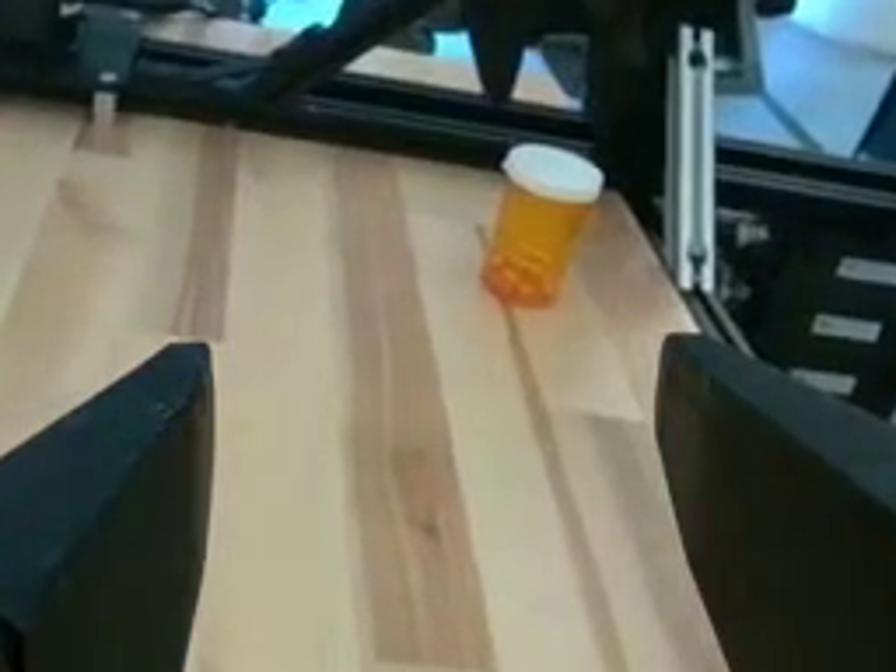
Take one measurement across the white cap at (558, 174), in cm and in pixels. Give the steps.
Physical size ≈ 4.5 cm
Endpoints: (505, 162), (600, 185)
Apparent size = √((600 - 505)² + (185 - 162)²) = 98 px
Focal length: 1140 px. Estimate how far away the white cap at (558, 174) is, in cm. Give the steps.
Distance = focal length × physical size / apparent size = 1140 × 4.5 / 98 = 52.3 cm
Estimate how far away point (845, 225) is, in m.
0.702
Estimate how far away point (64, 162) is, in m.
0.579
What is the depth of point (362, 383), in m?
0.460
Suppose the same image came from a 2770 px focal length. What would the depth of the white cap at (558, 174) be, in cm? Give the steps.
Distance = focal length × physical size / apparent size = 2770 × 4.5 / 98 = 127.2 cm
